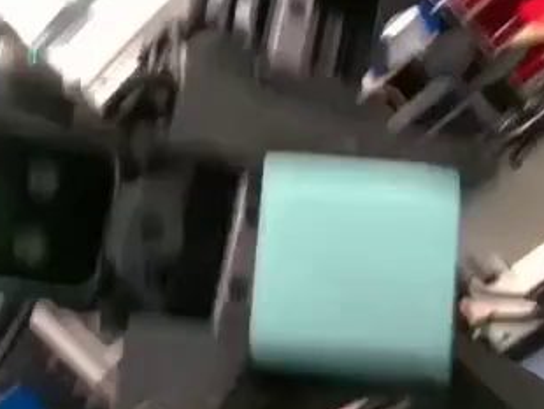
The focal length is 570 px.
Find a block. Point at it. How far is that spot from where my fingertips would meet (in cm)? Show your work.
Where the fingertips would meet: pixel (343, 353), depth ≈ 10.9 cm
Block: pixel (360, 215), depth ≈ 9.1 cm
Ahead = object depth − fingertip depth = 9.1 − 10.9 = -1.8 cm
Right of the fingertips ≈ 0.1 cm
Down from the fingertips ≈ -2.5 cm
Total distance = √(ahead² + right² + down²) = √((-1.8)² + 0.1² + (-2.5)²) = 3.1 cm
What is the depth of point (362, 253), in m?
0.090
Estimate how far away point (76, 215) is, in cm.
15.8
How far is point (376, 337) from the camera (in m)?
0.088
